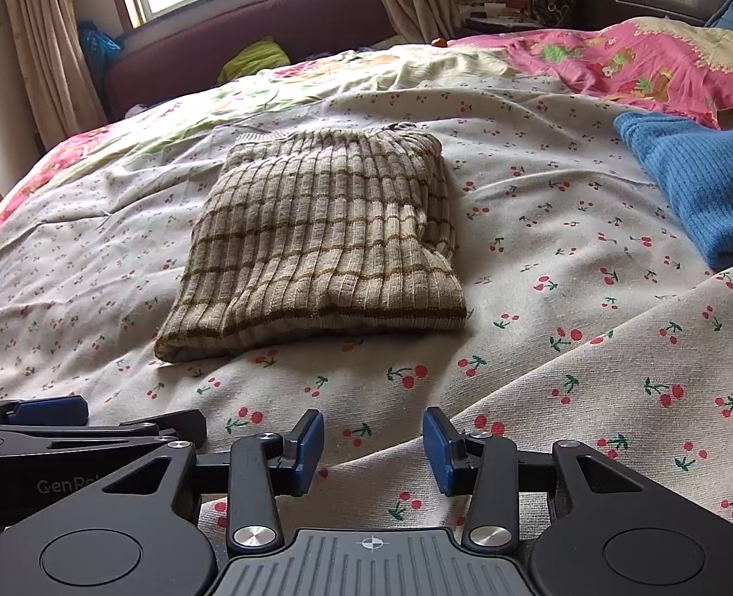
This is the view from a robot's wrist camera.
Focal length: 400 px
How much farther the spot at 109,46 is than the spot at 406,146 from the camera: 1338 mm.
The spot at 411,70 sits 632 mm from the camera.
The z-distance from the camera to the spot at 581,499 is 60 mm.
